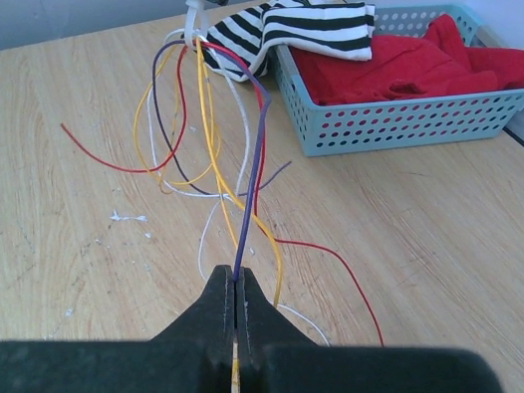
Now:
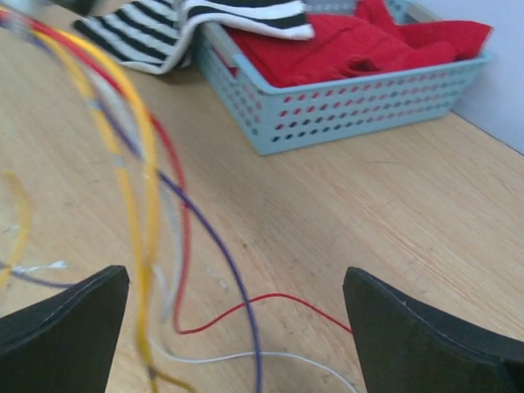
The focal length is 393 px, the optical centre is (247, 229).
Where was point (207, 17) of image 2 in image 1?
[279, 40]
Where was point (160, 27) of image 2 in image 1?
[251, 38]
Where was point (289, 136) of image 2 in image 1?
[331, 144]
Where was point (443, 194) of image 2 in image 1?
[465, 209]
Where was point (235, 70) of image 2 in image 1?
[294, 86]
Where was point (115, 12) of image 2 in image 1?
[216, 24]
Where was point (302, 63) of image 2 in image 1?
[360, 80]
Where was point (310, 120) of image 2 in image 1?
[350, 132]
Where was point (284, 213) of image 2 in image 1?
[313, 205]
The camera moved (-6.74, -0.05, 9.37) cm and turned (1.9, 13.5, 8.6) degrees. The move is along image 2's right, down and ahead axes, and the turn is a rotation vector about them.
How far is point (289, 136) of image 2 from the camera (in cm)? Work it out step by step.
In image 1: (331, 144)
Lens distortion: small
With the camera's turn undone = (331, 144) rotated by (-1.9, -13.5, -8.6) degrees = (225, 155)
Disparity in x = 225 − 289 = -64 px
Pixels from centre = 225 − 247 = -22 px
Depth = (focal length × move right − pixels from centre × move ahead) / disparity = (393 × (-6.74) − (-22) × 9.37) / (-64) = (-2648.82 − (-206.14)) / (-64) = -2442.68 / (-64) = 38.2 cm
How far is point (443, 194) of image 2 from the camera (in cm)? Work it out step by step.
In image 1: (465, 209)
Lens distortion: small
With the camera's turn undone = (465, 209) rotated by (-1.9, -13.5, -8.6) degrees = (352, 200)
Disparity in x = 352 − 443 = -91 px
Pixels from centre = 352 − 247 = 105 px
Depth = (focal length × move right − pixels from centre × move ahead) / disparity = (393 × (-6.74) − 105 × 9.37) / (-91) = (-2648.82 − 983.85) / (-91) = -3632.67 / (-91) = 39.9 cm
